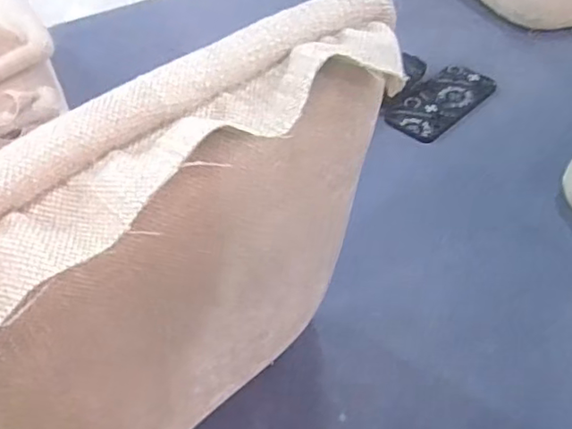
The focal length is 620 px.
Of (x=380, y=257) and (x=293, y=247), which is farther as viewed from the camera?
(x=380, y=257)

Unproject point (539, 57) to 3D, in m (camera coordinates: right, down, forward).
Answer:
(0.387, -0.240, 0.937)

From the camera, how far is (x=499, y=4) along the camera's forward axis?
1001mm

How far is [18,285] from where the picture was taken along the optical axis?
211 millimetres

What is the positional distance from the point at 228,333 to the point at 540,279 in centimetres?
38.8

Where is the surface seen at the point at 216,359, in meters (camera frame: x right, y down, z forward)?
(-0.047, 0.099, 0.422)

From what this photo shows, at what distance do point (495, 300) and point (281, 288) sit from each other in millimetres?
301

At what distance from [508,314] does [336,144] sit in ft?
1.235

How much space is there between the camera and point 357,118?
32.5cm

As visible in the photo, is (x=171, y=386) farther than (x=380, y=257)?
No

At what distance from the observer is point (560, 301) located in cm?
62.6

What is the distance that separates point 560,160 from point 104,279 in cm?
63.9

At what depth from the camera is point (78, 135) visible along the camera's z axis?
0.235 metres

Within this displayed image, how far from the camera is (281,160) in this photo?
0.967ft

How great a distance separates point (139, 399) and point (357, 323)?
299mm

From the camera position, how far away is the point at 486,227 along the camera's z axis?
68.8 cm

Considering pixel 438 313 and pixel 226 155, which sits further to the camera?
pixel 438 313

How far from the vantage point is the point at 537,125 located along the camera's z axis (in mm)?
800

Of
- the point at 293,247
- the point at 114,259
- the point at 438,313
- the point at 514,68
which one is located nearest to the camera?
the point at 114,259

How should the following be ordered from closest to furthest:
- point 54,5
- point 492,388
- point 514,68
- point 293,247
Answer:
point 293,247, point 492,388, point 514,68, point 54,5

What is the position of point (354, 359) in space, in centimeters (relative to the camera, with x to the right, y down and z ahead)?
(6.6, 13.9, 58.9)

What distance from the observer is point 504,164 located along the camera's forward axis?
2.479ft

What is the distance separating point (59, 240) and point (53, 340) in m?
0.051
